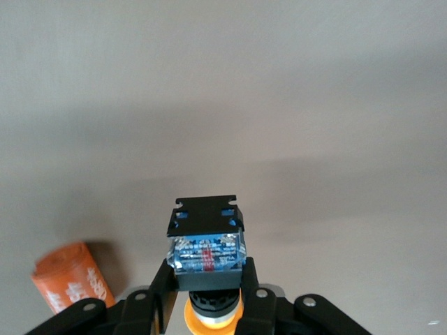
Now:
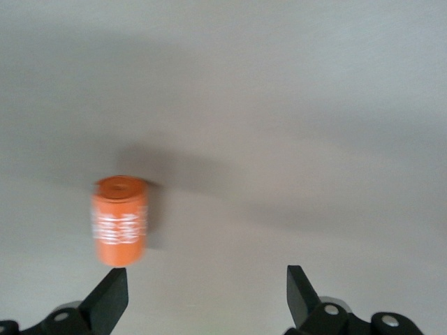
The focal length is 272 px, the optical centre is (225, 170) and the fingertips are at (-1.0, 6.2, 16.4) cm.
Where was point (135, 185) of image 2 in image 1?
[72, 252]
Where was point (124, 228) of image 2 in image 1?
[72, 298]
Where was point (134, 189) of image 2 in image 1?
[72, 255]
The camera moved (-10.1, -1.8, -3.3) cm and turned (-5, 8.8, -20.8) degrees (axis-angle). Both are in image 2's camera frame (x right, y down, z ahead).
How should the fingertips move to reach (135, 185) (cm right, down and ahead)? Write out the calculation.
In image 1: (72, 252)
Lens distortion: small
With the camera's turn undone = (72, 252) rotated by (5, -8.8, 20.8) degrees = (-3, 162)
Shift in x = -3 - 135 = -138 px
Pixels from centre = -3 - 225 = -228 px
Depth = (focal length · move right - pixels from centre · move ahead) / shift = (272 · (-10.1) - (-228) · (-3.3)) / (-138) = (-2747.2 - 752.4) / (-138) = -3499.6 / (-138) = 25.4 cm
Right of the camera = (x - centre x) · depth / focal length = (135 - 225) · 25.4 / 272 = -8.4 cm
Down from the camera = (y - centre y) · depth / focal length = (185 - 170) · 25.4 / 272 = 1.4 cm
Offset = (right, down, depth) - fingertips = (-8.4, 1.4, 25.4) - (-1.0, 6.2, 16.4) = (-7.4, -4.8, 9.0) cm
If I closed now, would that point be between the fingertips? no
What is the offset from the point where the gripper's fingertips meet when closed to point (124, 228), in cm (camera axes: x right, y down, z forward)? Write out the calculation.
In image 1: (72, 298)
Lens distortion: small
With the camera's turn undone = (72, 298) rotated by (5, -8.8, 20.8) degrees = (-19, 209)
Shift in x = -19 - 124 = -143 px
Pixels from centre = -19 - 225 = -244 px
Depth = (focal length · move right - pixels from centre · move ahead) / shift = (272 · (-10.1) - (-244) · (-3.3)) / (-143) = (-2747.2 - 805.2) / (-143) = -3552.4 / (-143) = 24.8 cm
Right of the camera ≈ -9.4 cm
Down from the camera ≈ 5.3 cm
Offset = (right, down, depth) - fingertips = (-9.4, 5.3, 24.8) - (-1.0, 6.2, 16.4) = (-8.4, -0.9, 8.4) cm
If I closed now, would that point be between the fingertips? no
